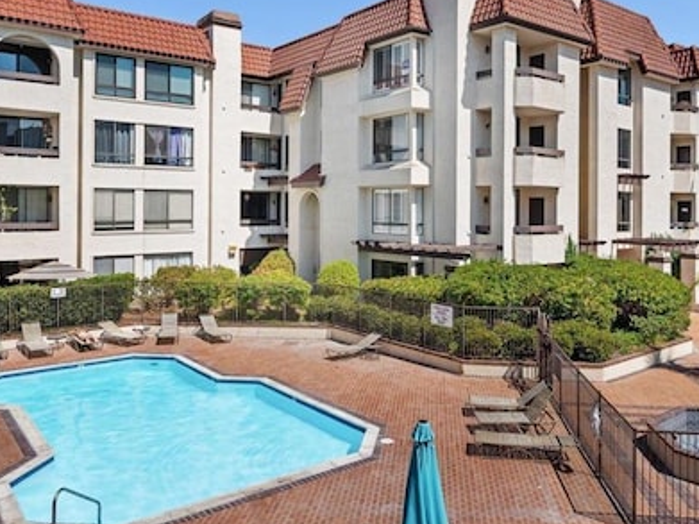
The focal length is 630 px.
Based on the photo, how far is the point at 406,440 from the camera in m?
14.9

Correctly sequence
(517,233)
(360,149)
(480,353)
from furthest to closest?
(360,149)
(517,233)
(480,353)

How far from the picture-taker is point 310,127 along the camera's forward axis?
126 feet

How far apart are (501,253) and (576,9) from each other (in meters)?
12.9

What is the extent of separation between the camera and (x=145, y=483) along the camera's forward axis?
582 inches

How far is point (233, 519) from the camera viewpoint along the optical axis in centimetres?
1134

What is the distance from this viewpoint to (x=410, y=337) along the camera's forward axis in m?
23.0

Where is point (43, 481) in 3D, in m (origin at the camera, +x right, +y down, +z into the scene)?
(-6.47, 4.68, 14.55)

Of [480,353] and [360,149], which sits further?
[360,149]

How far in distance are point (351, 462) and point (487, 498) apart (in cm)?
313

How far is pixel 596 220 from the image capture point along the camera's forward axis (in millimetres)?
31399

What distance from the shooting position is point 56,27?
2952cm

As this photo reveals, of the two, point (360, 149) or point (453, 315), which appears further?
point (360, 149)

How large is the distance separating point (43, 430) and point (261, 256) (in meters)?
23.0

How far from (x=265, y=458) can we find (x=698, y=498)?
9663 millimetres

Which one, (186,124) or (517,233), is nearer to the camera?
(517,233)

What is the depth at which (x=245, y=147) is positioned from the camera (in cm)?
4000

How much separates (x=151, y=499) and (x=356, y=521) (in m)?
5.20

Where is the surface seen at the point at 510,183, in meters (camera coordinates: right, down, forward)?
(7.15, -3.50, 27.44)

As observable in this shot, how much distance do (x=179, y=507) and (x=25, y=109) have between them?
2330cm

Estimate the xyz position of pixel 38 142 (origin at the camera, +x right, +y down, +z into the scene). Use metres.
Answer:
(-14.39, -5.64, 31.24)

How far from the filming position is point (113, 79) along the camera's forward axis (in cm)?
3319

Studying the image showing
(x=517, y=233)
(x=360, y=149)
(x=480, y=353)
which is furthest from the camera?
(x=360, y=149)
